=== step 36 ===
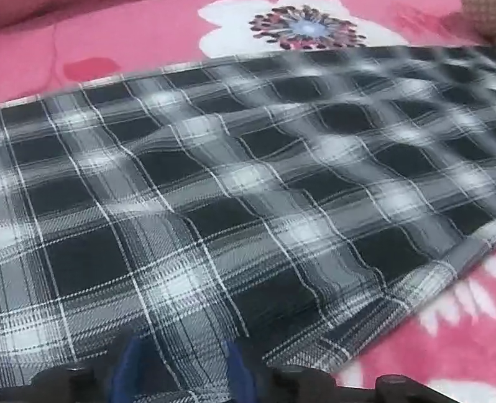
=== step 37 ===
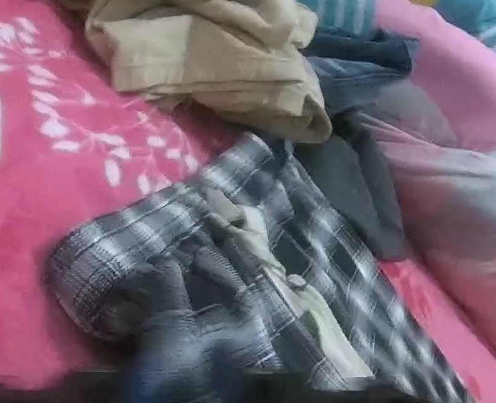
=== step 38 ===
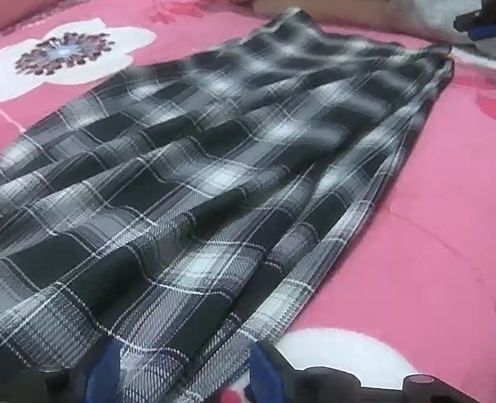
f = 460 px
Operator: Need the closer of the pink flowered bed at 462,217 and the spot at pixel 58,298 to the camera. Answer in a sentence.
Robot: The spot at pixel 58,298 is closer.
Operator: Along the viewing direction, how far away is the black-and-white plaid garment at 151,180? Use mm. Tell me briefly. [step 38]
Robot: Estimated at 252 mm.
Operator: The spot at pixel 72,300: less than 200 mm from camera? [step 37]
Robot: yep
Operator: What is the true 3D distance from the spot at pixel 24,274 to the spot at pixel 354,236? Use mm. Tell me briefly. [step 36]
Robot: Estimated: 143 mm.
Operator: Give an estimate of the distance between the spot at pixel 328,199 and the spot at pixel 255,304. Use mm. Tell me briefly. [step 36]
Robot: Straight line: 78 mm.
